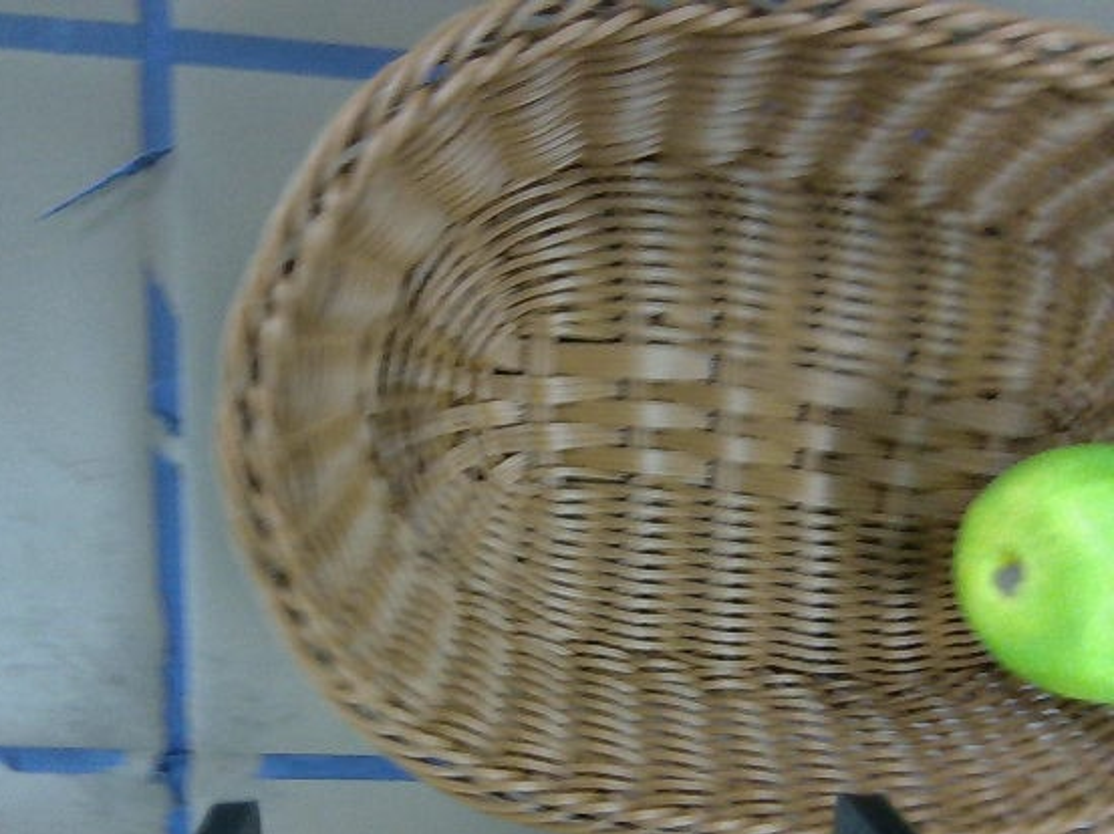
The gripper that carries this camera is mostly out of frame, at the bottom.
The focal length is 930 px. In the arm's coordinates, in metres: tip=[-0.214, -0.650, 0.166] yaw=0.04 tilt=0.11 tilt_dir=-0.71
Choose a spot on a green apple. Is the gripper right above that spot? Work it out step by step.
Green apple: pixel (1036, 538)
Where the gripper would land: (474, 580)
Gap right in the picture ≈ 0.160 m
Gap up in the picture ≈ 0.022 m
Picture right, in the arm's axes = (cos(yaw), sin(yaw)) = (cos(0.04), sin(0.04)) = (0.999, 0.040)
Picture up, in the arm's axes = (-sin(yaw), cos(yaw)) = (-0.040, 0.999)
Move = gap right × picture right + gap up × picture up = 0.160 × (0.999, 0.040) + 0.022 × (-0.040, 0.999) = (0.159, 0.028) m
Target = tip + move = (-0.214, -0.650) + (0.159, 0.028) = (-0.055, -0.622) m
Distance to move = √(0.159² + 0.028²) = 0.161 m
Lined up (within 0.02 m)? 0.161 ≥ 0.02, so no
